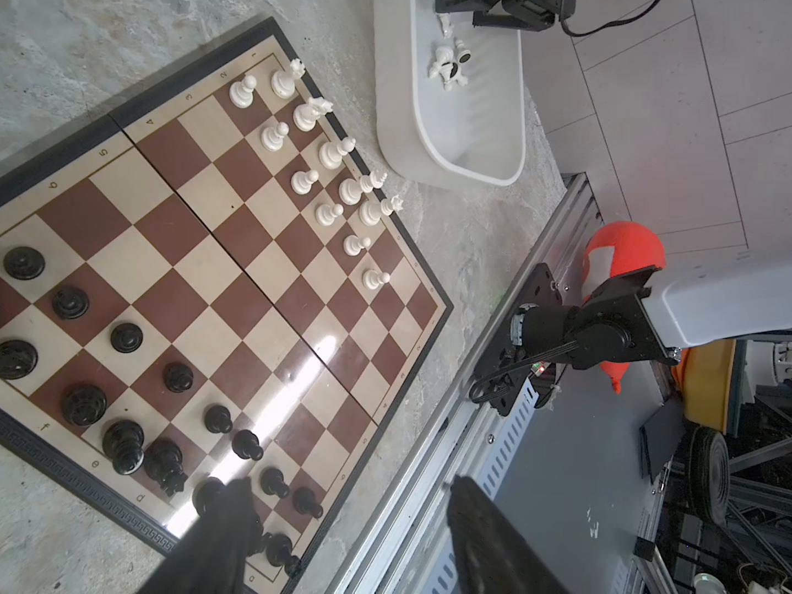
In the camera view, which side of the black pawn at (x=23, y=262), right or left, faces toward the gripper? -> right
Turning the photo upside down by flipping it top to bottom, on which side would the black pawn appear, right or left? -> left
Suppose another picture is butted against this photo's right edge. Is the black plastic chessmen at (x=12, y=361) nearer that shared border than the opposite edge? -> no
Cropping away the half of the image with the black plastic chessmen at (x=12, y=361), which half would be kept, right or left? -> right
